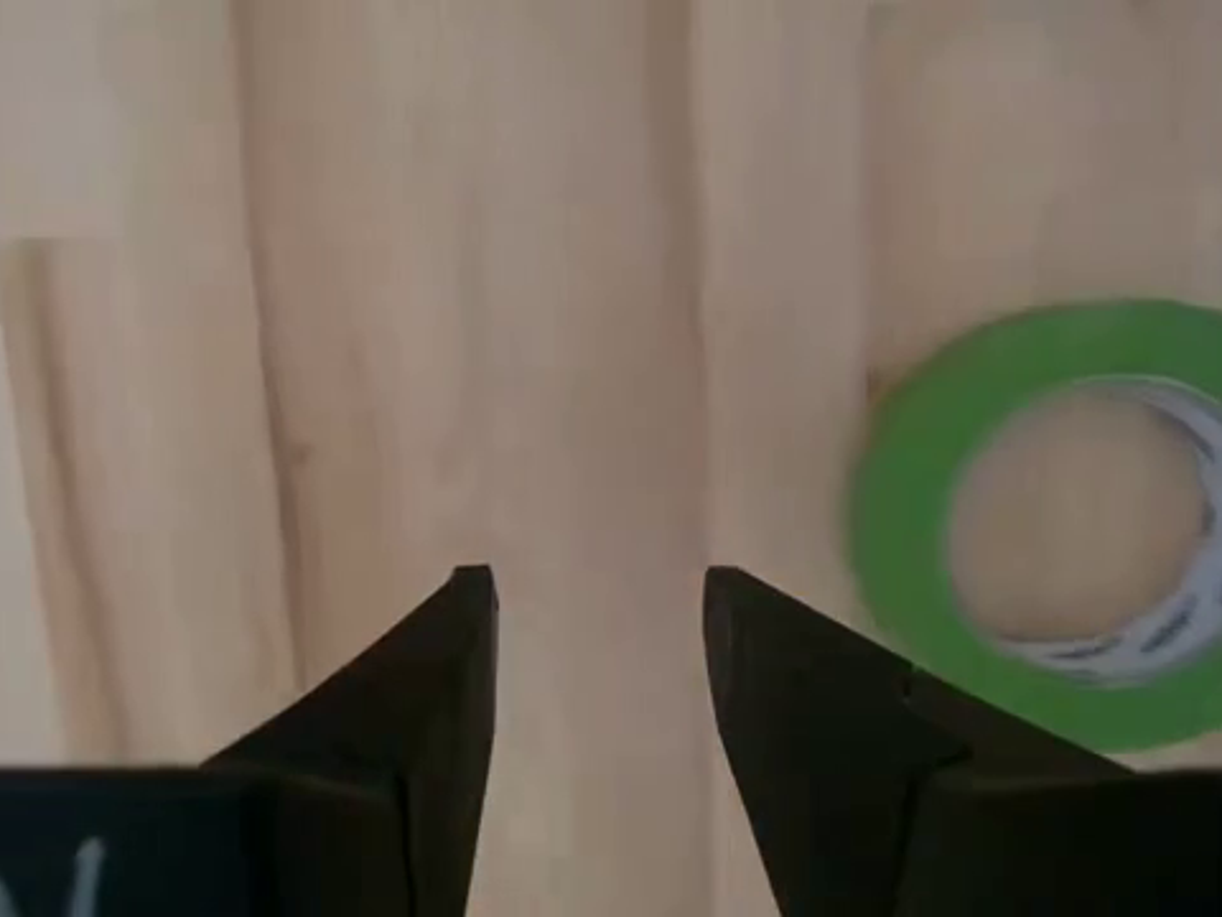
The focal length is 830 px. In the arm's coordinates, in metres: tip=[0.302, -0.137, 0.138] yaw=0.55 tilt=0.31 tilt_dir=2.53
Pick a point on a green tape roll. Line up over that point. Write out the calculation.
Green tape roll: at (1131, 689)
Spot straight below the gripper: (626, 498)
Gap right in the image ≈ 0.138 m
Gap up in the image ≈ -0.048 m
Image right, in the arm's axes = (cos(yaw), sin(yaw)) = (cos(0.55), sin(0.55)) = (0.853, 0.523)
Image up, in the arm's axes = (-sin(yaw), cos(yaw)) = (-0.523, 0.853)
Move = gap right · image right + gap up · image up = 0.138 · (0.853, 0.523) + (-0.048) · (-0.523, 0.853) = (0.143, 0.031) m
Target = tip + move = (0.302, -0.137) + (0.143, 0.031) = (0.445, -0.106) m
Length of the move = √(0.143² + 0.031²) = 0.146 m
Lined up before moving (within 0.02 m)? 0.146 ≥ 0.02, so no
